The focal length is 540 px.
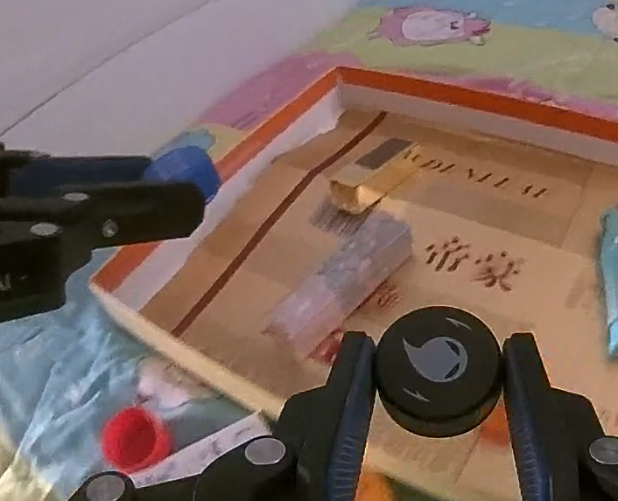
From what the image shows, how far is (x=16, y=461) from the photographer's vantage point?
0.224 m

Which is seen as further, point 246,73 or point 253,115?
point 246,73

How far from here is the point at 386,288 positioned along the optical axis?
25.3cm

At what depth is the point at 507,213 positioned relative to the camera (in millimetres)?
271

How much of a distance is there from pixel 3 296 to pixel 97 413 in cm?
15.2

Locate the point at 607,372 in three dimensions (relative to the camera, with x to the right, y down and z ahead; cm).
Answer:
(12.2, 5.4, 19.7)

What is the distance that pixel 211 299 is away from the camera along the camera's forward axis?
27.3 cm

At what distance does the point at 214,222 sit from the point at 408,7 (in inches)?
14.05

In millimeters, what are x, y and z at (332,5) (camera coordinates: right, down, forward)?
(15, -257, 532)

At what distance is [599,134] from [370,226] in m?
0.151

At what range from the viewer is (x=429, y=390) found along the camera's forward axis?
0.112 metres

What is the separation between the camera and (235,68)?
45.1 cm

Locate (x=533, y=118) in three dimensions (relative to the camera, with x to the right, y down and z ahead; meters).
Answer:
(0.134, -0.080, 0.300)

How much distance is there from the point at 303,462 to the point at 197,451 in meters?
0.141

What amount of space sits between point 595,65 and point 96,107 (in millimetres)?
390

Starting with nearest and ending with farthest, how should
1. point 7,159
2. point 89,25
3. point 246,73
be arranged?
1. point 7,159
2. point 89,25
3. point 246,73

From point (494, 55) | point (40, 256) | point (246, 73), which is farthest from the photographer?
point (246, 73)

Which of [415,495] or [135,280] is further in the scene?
[135,280]

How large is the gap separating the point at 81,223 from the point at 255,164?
198 mm

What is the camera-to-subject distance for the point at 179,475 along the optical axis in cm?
19.8

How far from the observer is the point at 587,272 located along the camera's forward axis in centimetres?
23.2

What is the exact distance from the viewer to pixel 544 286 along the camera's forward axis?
23.3cm

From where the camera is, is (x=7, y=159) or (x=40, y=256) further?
(x=7, y=159)
